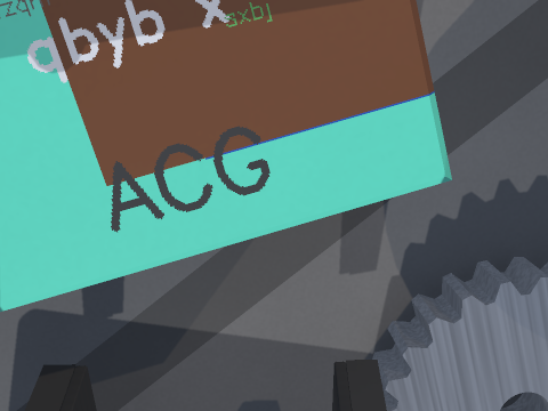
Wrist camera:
Operator: What depth would a depth sensor at the camera report for the gear at (520, 346)? Roughly is fine. Answer in a sentence.
Robot: The camera sees the gear at (520, 346) at a depth of 12cm.
Operator: What is the depth value of the spot at (247, 59)? Roughly is fine. Answer in a sentence.
Robot: The spot at (247, 59) sits 6cm from the camera.
Operator: Which object, the spot at (238, 47) or the spot at (312, 381), has more distance to the camera? Answer in a sentence.
Robot: Of the spot at (238, 47) and the spot at (312, 381), the more remote from the camera is the spot at (312, 381).
Operator: How far is the spot at (489, 104) from me, looking through this camera? Roughly is fine. Answer in a sentence.
Robot: The camera sees the spot at (489, 104) at a depth of 12cm.
Operator: Give me the direct distance from the spot at (130, 393) to the gear at (520, 346). Roughly is fine. Answer in a sentence.
Robot: The 3D distance between the spot at (130, 393) and the gear at (520, 346) comes to 7cm.
Operator: If I'm looking through this camera, how far away is the spot at (130, 393)? Roughly is fine. Answer in a sentence.
Robot: The spot at (130, 393) appears at a camera distance of 13cm.
Operator: Are the camera and the spot at (397, 219) less than 5cm apart?
Robot: no
Operator: Give me the range from the camera to the spot at (383, 232). Roughly is fine. Answer in a sentence.
Robot: By my estimate, the spot at (383, 232) is 12cm from the camera.
